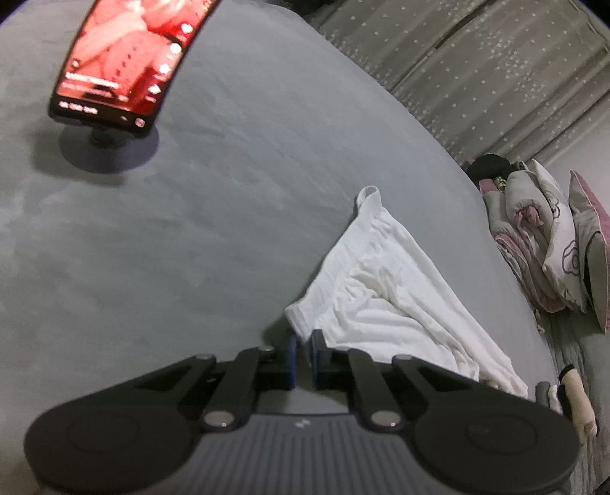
What's the camera's distance to the spot at pixel [217, 100]? Answer in inches. Round it.
About 10 inches

So how much further back is the bed seen at [171, 229] than the phone seen at [122, 65], then? Answer in inches. Round it.
About 2 inches

Can you tell if the spot at pixel [284, 369] is closer to the camera than the white garment seen at [385, 289]? Write 1 for yes and 0 for no.
1

For my depth test, please say which of the spot at pixel [137, 310] and the spot at pixel [351, 212] is the farther object.
The spot at pixel [351, 212]

